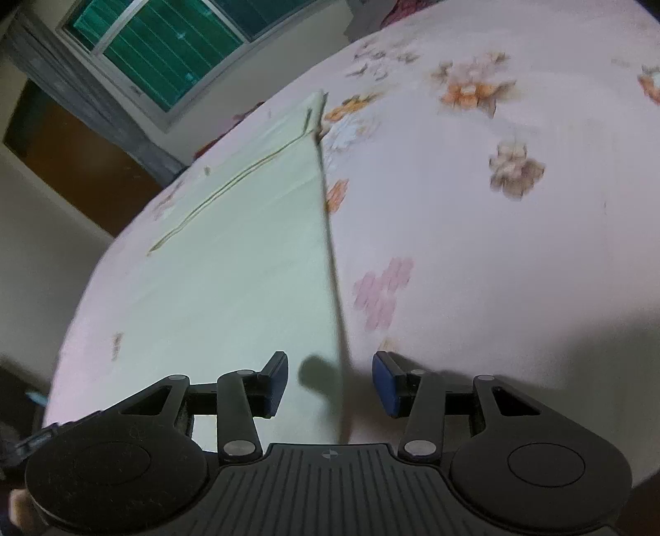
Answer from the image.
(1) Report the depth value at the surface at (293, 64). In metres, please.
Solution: About 1.606 m.
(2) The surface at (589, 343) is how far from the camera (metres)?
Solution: Around 0.098 m.
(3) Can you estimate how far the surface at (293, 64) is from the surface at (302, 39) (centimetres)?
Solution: Roughly 18.7 cm.
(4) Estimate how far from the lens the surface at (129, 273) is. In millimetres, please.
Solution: About 557 mm.
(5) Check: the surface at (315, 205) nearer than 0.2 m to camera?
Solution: no
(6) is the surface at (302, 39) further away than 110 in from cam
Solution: no
